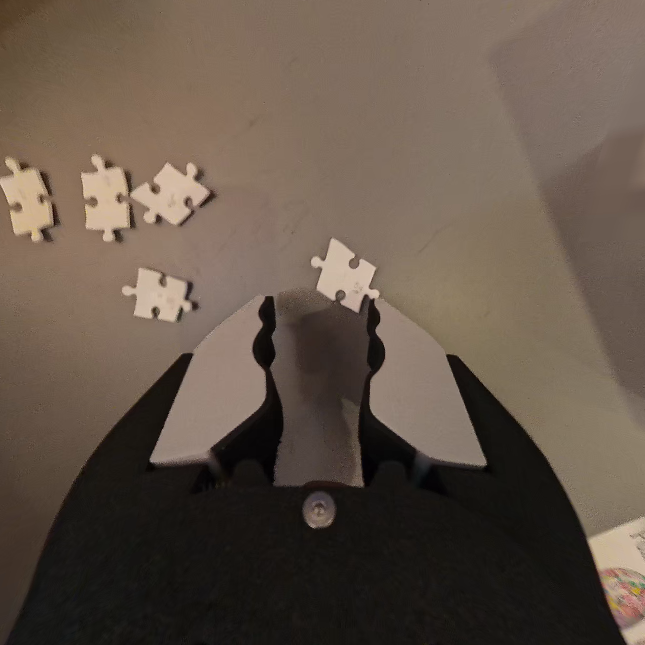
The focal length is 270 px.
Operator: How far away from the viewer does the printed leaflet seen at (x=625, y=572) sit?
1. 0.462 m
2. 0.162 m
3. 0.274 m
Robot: 2
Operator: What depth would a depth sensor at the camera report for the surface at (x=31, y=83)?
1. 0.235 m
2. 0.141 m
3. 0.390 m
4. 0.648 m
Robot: 2
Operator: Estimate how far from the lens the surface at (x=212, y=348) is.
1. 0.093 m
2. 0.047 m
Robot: 1
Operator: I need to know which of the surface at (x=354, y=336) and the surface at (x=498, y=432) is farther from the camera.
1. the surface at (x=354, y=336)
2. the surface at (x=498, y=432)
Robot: 1
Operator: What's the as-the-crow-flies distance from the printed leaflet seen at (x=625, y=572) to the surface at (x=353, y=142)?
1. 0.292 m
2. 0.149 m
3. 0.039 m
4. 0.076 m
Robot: 1
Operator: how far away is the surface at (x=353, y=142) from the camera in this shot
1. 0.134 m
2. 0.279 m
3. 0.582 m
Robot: 1
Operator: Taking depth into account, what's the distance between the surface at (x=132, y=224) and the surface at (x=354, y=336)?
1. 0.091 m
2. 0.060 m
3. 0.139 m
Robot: 3
